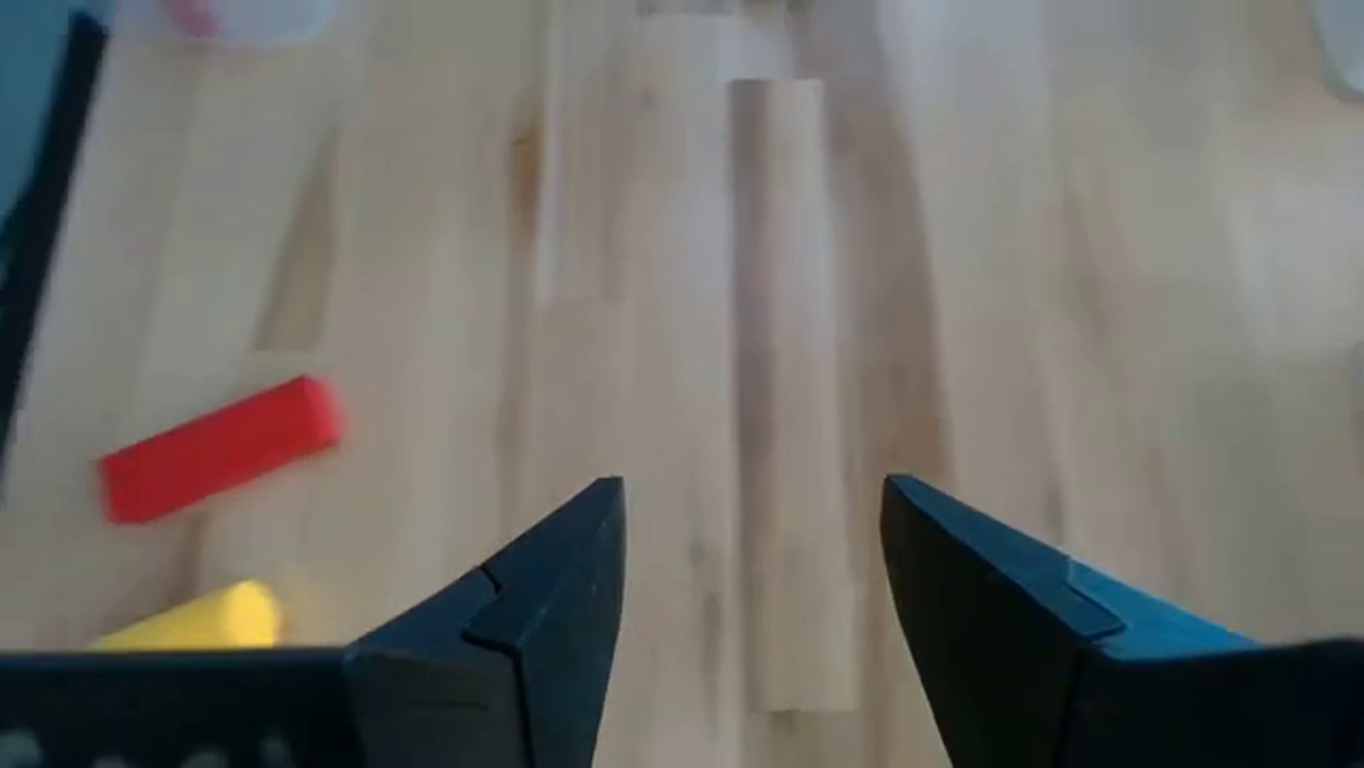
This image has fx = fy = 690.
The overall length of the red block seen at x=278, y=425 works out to 9.3 centimeters.
